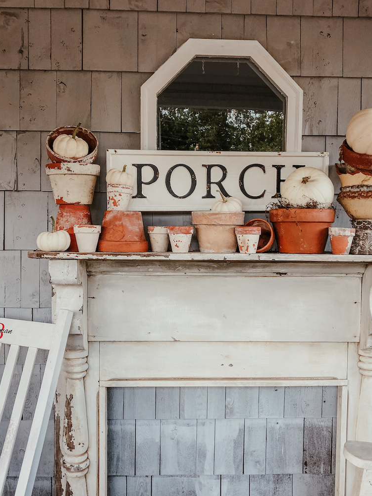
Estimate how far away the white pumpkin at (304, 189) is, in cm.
136.2
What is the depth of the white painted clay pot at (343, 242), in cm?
133.5
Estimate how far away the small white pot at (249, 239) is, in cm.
130.5
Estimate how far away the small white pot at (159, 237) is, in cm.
139.6
